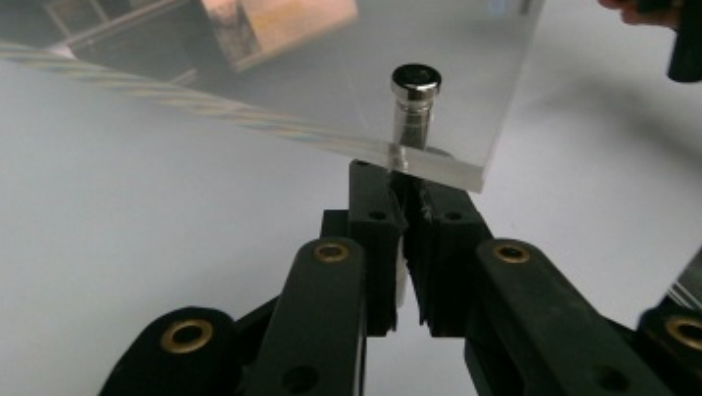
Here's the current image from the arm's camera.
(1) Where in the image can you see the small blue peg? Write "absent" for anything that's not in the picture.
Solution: absent
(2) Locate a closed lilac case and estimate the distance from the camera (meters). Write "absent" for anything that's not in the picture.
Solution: absent
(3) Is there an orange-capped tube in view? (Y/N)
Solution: N
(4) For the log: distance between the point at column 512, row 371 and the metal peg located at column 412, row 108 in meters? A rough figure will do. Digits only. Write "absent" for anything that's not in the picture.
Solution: 0.05
